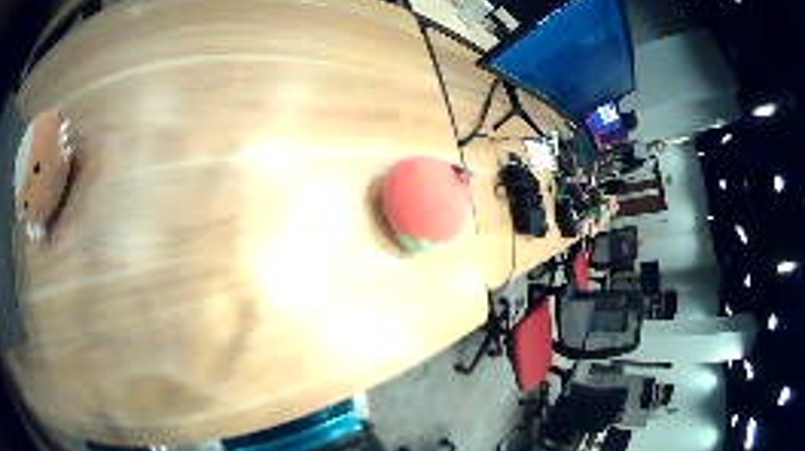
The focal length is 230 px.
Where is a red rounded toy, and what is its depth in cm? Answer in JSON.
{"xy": [425, 199], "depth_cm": 25.9}
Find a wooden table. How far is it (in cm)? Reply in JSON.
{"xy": [224, 230], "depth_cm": 21.1}
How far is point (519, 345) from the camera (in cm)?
95.0
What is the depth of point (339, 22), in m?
0.319
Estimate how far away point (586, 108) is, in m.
0.767
